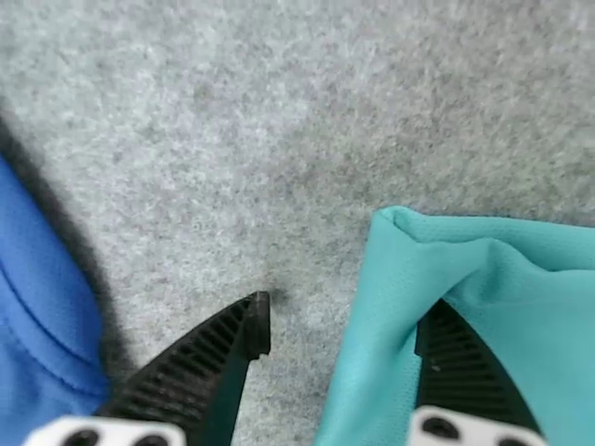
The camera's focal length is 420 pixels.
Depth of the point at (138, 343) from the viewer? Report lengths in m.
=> 0.132 meters
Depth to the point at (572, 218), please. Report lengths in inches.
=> 4.6 inches
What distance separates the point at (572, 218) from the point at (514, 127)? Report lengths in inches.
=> 1.2 inches
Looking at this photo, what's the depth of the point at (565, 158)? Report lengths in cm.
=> 11.2 centimeters
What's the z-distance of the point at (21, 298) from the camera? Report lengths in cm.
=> 11.0 centimeters
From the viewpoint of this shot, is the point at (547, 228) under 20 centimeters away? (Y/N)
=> Y
